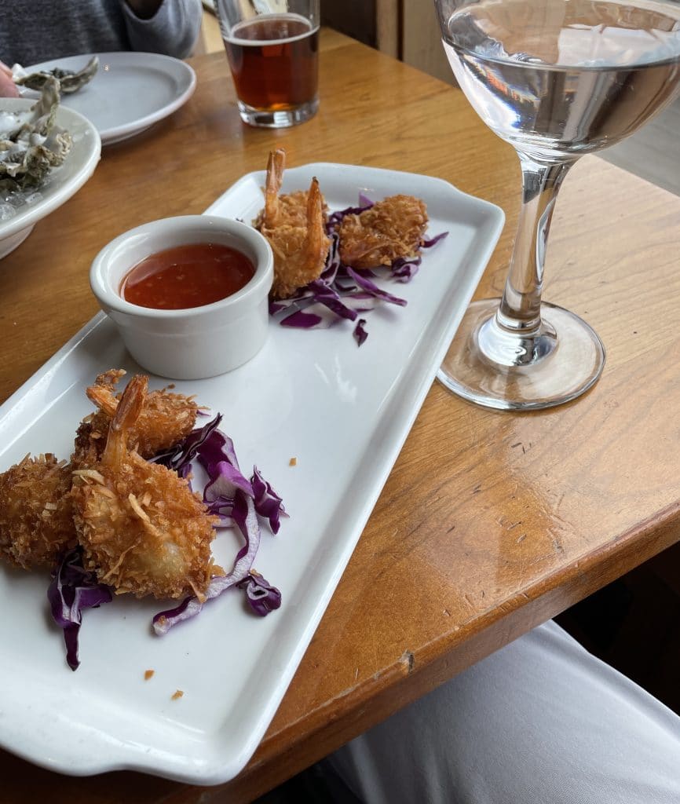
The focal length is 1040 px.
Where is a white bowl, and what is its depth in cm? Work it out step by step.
Position in the image: (193, 326)
Edge pixels: (93, 261), (265, 334)
Span in the image = sqrt((265 - 93)**2 + (334 - 261)**2) = 187 px
Real span ~ 8.5 cm
Depth = focal length * real span / span in the image = 1040 * 8.5 / 187 = 47.3 cm
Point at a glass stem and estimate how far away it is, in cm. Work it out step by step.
Position in the image: (530, 246)
Edge pixels: (515, 333), (544, 164)
Span in the image = sqrt((544 - 515)**2 + (333 - 164)**2) = 171 px
Real span ~ 7.5 cm
Depth = focal length * real span / span in the image = 1040 * 7.5 / 171 = 45.6 cm
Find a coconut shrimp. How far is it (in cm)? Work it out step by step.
Position in the image: (140, 515)
Edge pixels: (118, 403), (168, 596)
Span in the image = sqrt((168 - 118)**2 + (596 - 403)**2) = 199 px
Real span ~ 7.5 cm
Depth = focal length * real span / span in the image = 1040 * 7.5 / 199 = 39.2 cm
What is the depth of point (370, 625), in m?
0.39
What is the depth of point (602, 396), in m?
0.46
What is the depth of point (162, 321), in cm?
45.9
